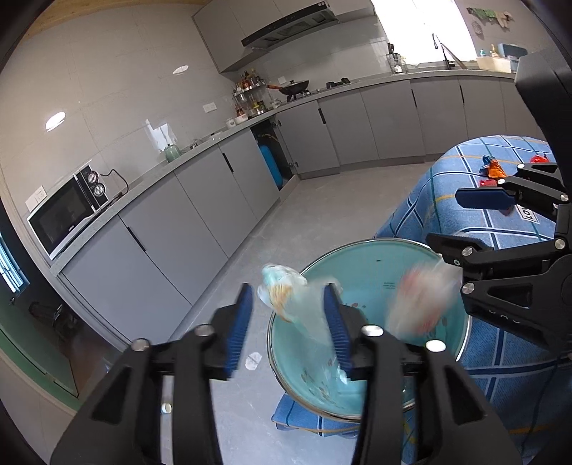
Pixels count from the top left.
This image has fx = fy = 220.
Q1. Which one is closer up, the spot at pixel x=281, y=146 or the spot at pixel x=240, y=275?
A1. spot at pixel x=240, y=275

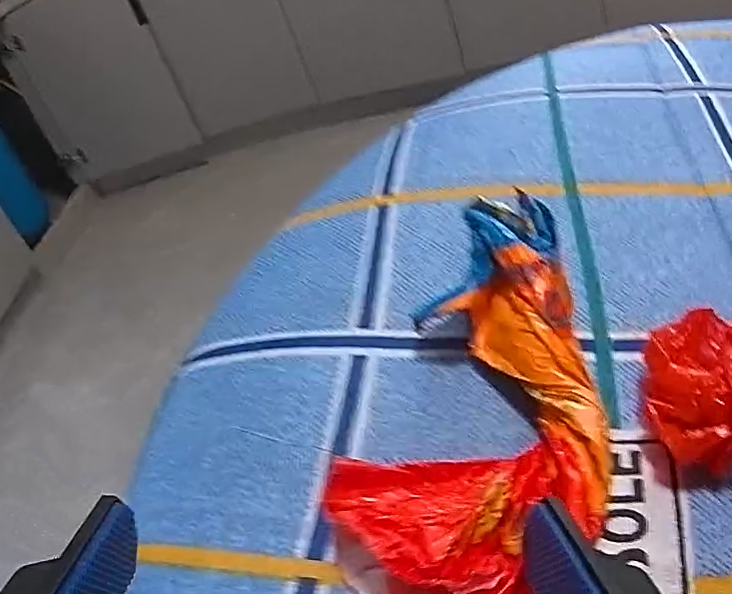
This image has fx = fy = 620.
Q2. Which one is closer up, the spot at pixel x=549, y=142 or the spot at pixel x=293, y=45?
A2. spot at pixel x=549, y=142

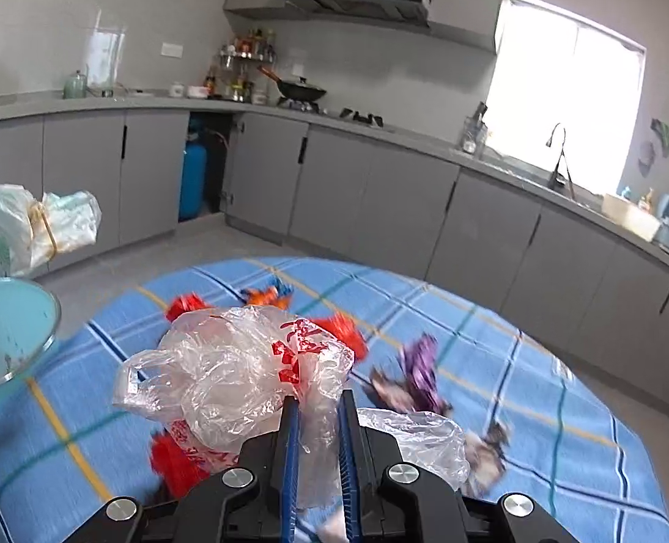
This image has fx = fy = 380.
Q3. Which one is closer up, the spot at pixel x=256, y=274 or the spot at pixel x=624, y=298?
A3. spot at pixel x=256, y=274

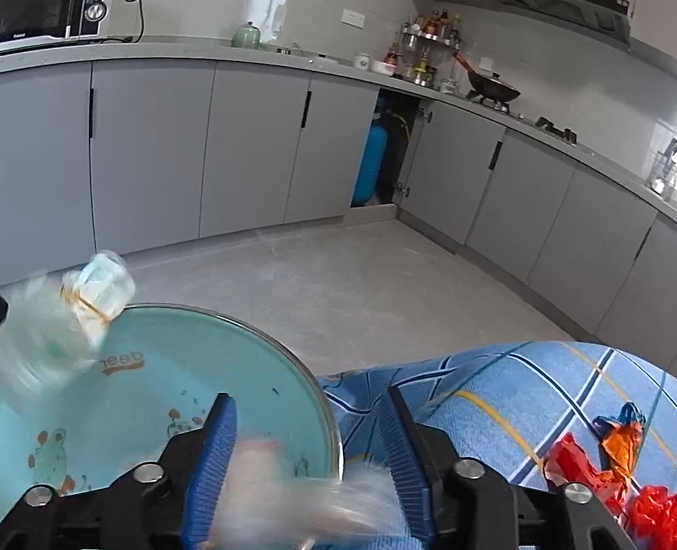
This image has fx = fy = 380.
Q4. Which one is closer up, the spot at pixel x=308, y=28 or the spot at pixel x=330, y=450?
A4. spot at pixel x=330, y=450

